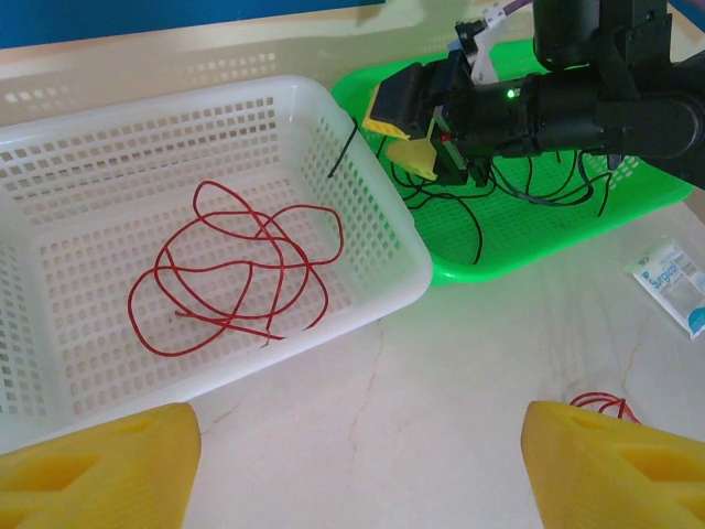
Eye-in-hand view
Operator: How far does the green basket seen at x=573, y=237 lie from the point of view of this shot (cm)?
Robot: 40.1 cm
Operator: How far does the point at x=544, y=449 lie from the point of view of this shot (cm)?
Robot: 8.4 cm
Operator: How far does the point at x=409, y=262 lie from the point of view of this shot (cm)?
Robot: 35.0 cm
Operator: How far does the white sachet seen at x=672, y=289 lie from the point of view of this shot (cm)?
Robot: 50.5 cm
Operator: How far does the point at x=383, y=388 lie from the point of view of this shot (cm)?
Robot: 40.3 cm
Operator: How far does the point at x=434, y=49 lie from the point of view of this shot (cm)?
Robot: 57.0 cm
